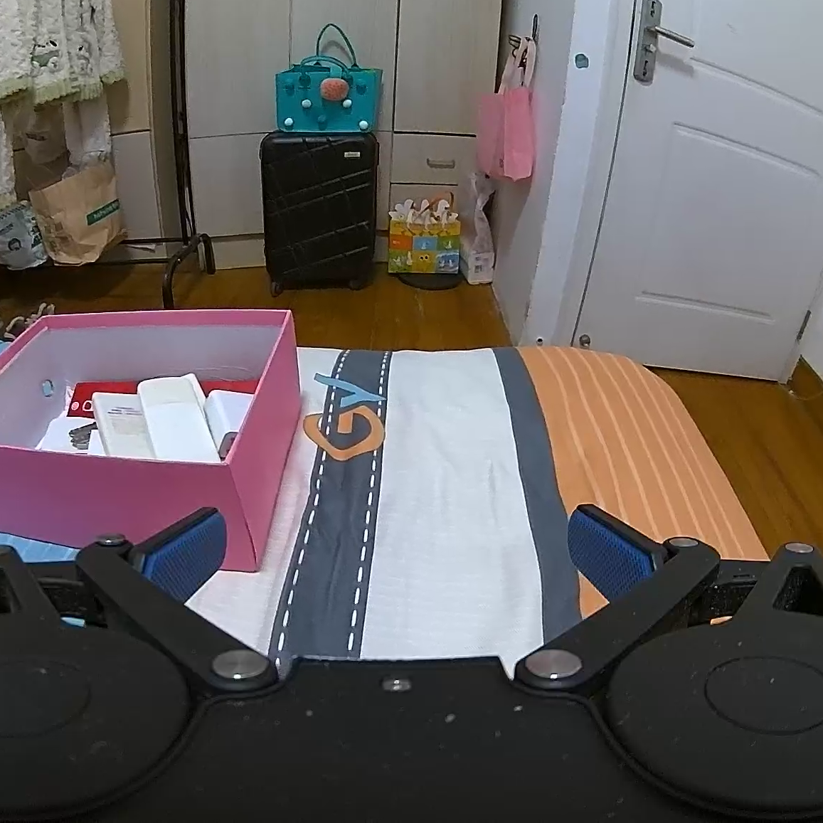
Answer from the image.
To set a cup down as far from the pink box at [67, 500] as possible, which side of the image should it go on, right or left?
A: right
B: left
A
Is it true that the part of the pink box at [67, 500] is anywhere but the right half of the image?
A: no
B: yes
B
